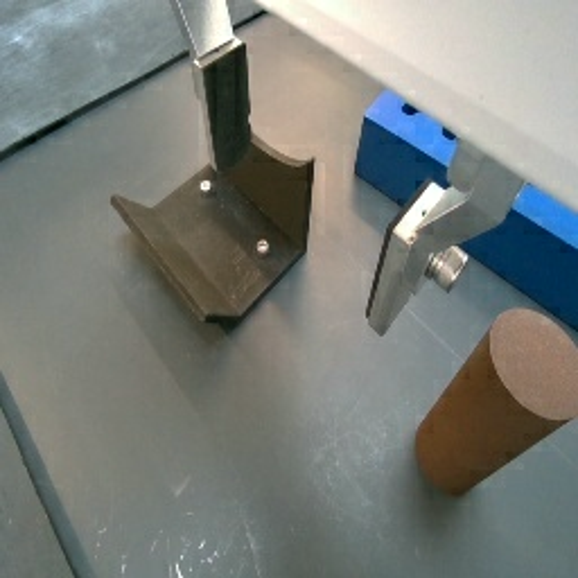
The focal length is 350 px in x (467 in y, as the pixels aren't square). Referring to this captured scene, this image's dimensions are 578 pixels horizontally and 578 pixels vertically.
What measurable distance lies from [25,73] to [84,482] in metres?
0.324

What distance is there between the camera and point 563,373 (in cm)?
14.7

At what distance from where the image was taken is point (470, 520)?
0.701 ft

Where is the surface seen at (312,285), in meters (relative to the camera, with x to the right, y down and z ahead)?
(0.025, -0.002, 0.289)

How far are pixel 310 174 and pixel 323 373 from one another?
0.107 m

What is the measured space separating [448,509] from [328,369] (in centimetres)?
9.9

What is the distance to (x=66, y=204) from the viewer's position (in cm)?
32.6

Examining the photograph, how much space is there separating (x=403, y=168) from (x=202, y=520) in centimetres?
26.0

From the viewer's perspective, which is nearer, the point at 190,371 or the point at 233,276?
the point at 190,371

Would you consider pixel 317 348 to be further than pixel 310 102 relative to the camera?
No

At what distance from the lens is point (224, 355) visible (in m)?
0.260

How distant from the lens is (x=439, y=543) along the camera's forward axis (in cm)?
20.8

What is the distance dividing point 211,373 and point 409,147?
0.212m

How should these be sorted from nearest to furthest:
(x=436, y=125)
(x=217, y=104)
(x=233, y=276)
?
(x=217, y=104) < (x=233, y=276) < (x=436, y=125)

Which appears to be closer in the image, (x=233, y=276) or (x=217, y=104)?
(x=217, y=104)

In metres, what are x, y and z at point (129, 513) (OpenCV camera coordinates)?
(-0.093, 0.103, 0.213)

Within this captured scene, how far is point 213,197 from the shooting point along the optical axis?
1.056 feet

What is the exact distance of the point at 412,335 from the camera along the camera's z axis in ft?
0.885

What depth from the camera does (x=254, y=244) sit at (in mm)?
298

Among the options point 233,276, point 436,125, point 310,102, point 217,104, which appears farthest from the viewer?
point 310,102

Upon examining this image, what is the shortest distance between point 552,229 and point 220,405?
0.840ft

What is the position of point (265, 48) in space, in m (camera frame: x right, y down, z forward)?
(-0.022, -0.232, 0.450)

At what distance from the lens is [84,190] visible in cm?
33.3
